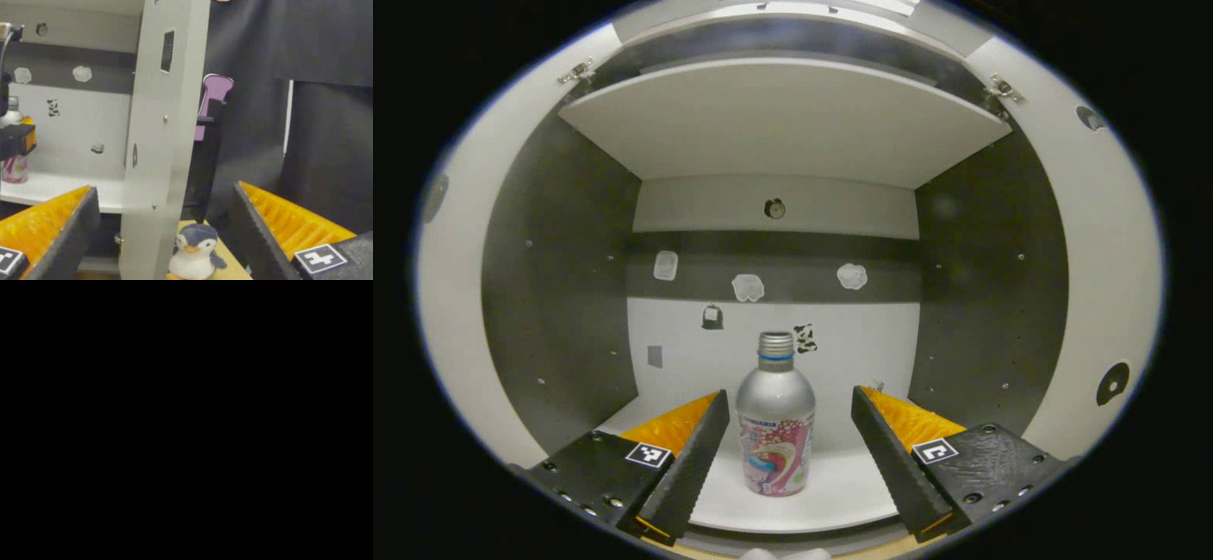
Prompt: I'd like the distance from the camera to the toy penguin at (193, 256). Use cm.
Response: Looks like 65.8 centimetres.

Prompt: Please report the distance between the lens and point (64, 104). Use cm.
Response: I'd say 62.1 centimetres.

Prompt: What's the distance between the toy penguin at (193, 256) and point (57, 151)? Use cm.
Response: Estimated: 46.0 centimetres.

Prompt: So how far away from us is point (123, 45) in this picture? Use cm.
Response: Around 61.8 centimetres.

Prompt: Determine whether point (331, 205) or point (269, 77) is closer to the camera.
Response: Point (331, 205) is nearer.

